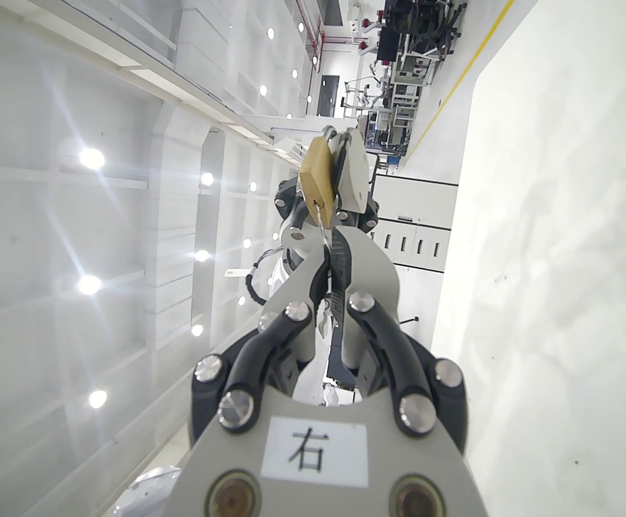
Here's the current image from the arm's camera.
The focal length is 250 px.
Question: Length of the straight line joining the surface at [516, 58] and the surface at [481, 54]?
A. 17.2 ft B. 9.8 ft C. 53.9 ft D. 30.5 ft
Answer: B

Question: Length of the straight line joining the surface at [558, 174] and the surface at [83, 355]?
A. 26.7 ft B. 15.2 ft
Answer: B

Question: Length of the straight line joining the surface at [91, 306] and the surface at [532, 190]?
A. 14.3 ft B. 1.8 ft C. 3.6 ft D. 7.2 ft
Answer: A

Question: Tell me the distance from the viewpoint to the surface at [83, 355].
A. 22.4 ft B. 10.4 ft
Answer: B

